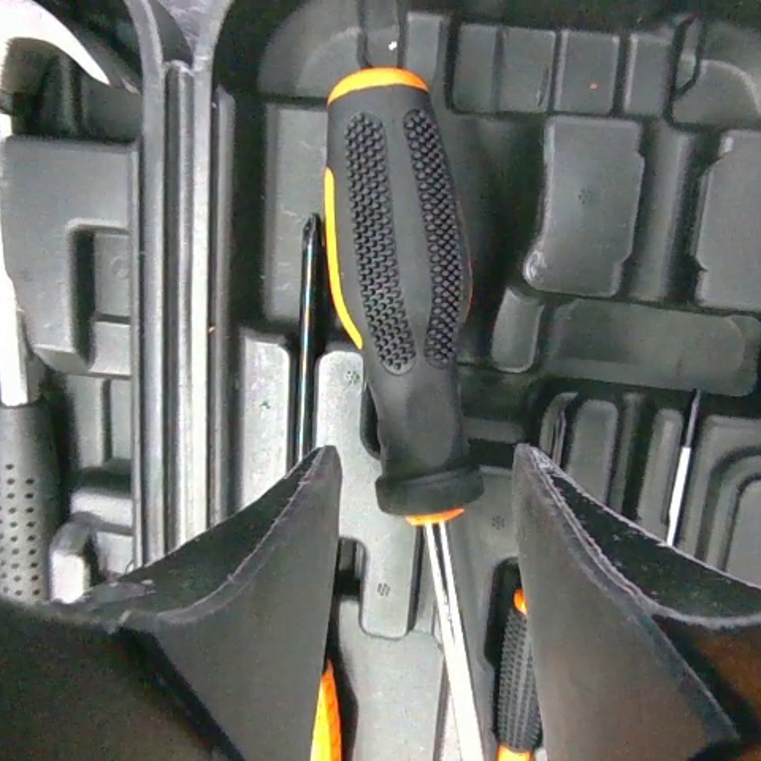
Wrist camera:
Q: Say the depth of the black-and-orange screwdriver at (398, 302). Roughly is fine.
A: 14 cm
